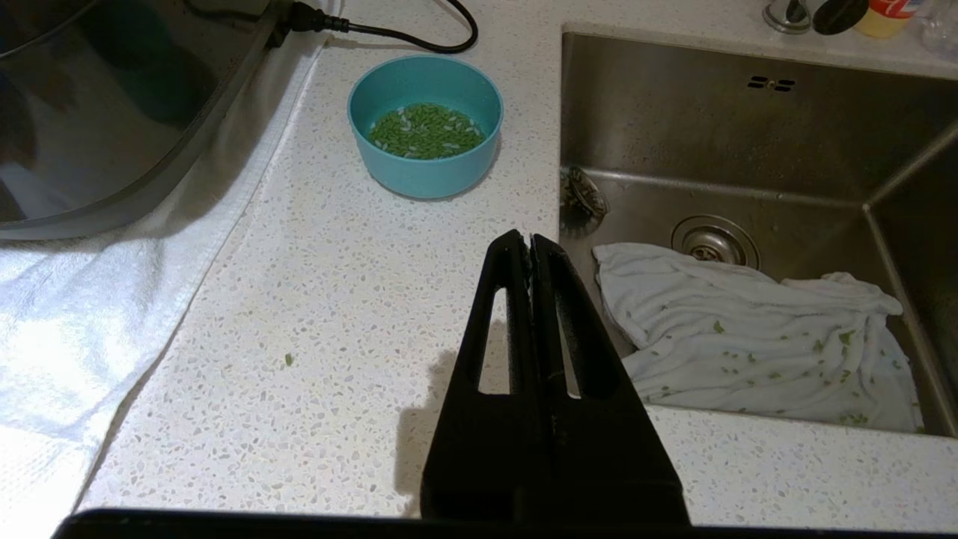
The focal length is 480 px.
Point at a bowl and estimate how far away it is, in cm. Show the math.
Pixel: (425, 123)
Edges: (352, 127), (499, 127)
Size in the image = 499 - 352 = 147 px
Real size ≈ 10.6 cm
Distance = focal length * real size / size in the image = 480 * 10.6 / 147 = 34.6 cm
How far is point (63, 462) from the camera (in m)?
0.246
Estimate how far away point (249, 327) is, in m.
0.293
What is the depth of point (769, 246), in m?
0.598
